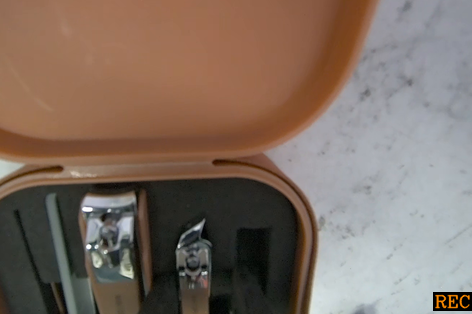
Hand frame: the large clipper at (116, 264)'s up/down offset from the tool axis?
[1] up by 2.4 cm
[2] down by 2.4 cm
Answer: [1]
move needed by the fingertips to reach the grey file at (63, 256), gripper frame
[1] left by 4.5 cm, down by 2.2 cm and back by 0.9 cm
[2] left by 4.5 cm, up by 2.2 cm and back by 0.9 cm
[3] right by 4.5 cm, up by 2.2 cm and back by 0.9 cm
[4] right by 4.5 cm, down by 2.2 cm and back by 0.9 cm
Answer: [2]
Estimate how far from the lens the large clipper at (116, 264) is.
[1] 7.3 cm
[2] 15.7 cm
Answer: [1]
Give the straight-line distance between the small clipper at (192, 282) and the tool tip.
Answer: 1.5 cm
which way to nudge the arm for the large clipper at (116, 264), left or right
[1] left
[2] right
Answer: [1]
